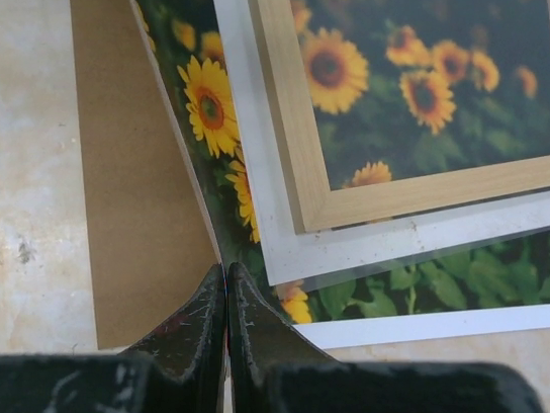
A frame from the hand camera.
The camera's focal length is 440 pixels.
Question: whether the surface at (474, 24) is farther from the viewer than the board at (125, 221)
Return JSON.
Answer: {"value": true}

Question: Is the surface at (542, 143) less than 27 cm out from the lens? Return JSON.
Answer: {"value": false}

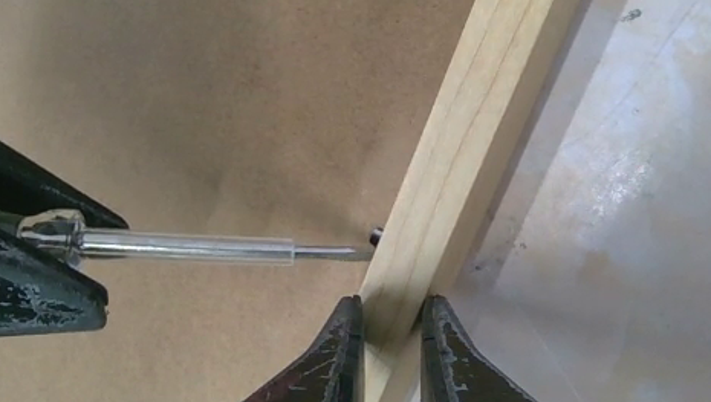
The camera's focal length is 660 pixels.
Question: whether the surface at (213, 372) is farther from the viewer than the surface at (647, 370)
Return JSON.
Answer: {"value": true}

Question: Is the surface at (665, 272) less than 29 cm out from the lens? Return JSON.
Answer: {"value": true}

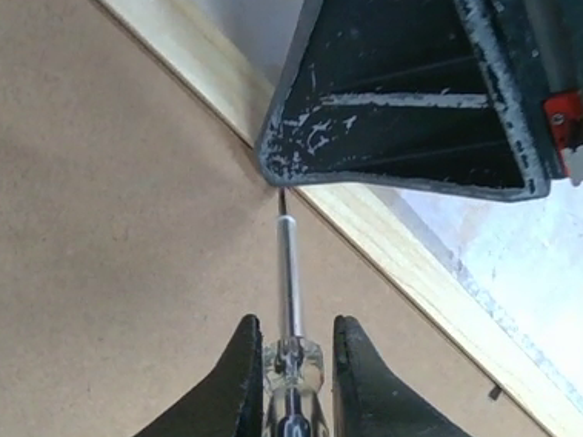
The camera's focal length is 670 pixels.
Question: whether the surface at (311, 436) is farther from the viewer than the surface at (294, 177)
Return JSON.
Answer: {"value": false}

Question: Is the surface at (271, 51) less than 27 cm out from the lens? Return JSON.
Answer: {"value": true}

